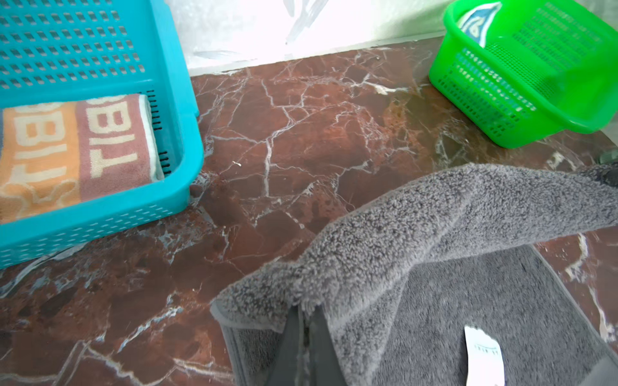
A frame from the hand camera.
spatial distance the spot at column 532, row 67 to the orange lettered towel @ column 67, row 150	839 millimetres
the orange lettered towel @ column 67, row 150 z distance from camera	227 millimetres
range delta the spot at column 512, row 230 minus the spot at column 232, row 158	-103 millimetres
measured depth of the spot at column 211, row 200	256 millimetres
